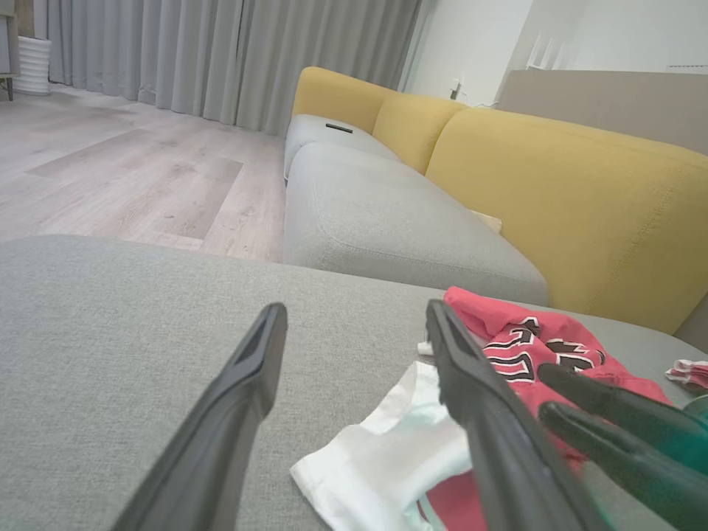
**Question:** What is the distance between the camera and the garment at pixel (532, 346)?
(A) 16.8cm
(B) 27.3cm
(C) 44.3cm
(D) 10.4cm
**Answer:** B

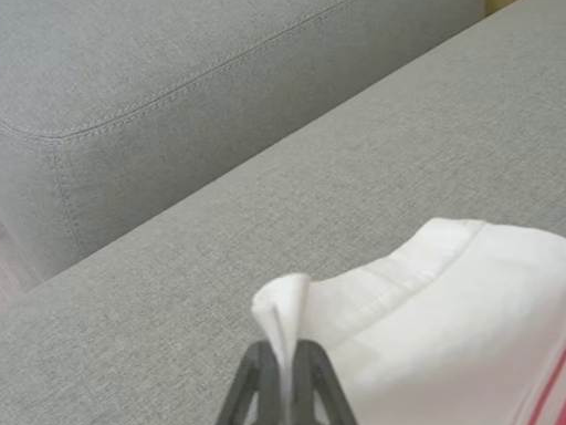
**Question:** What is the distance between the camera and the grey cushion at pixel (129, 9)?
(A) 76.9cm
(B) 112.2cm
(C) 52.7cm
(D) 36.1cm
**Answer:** C

